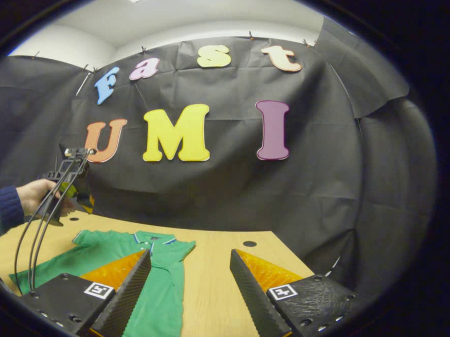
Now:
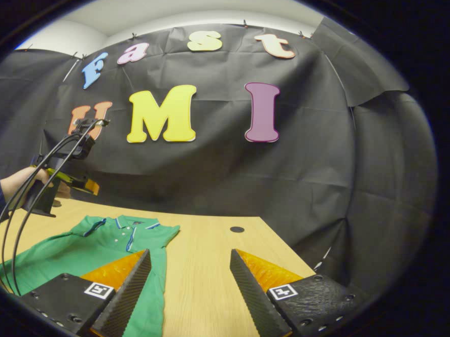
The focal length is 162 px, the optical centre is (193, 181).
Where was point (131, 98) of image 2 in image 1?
[146, 116]
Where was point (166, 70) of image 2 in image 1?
[178, 88]
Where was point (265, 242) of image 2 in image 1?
[276, 256]
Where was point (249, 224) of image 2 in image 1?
[261, 238]
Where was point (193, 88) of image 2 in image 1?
[206, 108]
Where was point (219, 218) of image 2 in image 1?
[233, 233]
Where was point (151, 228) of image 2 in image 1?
[168, 243]
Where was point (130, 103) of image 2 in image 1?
[145, 122]
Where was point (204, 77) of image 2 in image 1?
[215, 95]
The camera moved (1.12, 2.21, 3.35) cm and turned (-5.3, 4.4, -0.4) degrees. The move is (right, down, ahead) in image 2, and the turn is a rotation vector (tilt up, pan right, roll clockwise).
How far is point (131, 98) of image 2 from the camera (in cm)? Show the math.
In image 1: (146, 116)
Lens distortion: too large to triangulate
Estimated depth ≈ 70.0 cm
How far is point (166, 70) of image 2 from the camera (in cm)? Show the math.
In image 1: (178, 88)
Lens distortion: too large to triangulate
Estimated depth ≈ 64.1 cm
